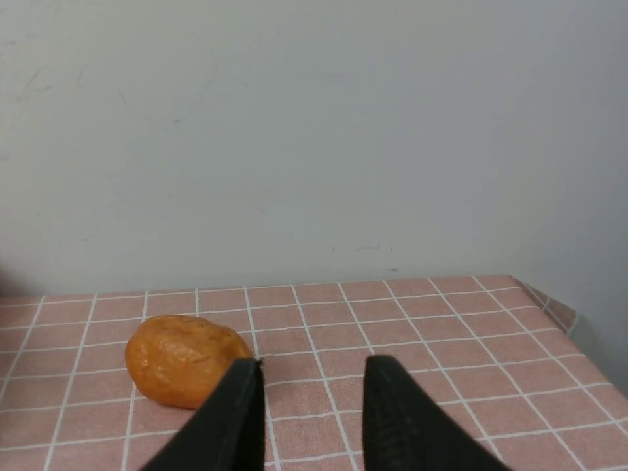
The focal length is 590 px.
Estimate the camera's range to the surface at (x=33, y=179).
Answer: The depth is 54.1 centimeters.
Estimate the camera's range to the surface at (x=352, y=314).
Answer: The depth is 56.6 centimeters.
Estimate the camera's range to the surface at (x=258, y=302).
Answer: The depth is 58.4 centimeters.
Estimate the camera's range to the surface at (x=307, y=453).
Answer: The depth is 39.1 centimeters.
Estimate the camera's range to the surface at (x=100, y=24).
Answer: The depth is 49.6 centimeters.
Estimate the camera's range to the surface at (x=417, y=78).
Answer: The depth is 54.9 centimeters.
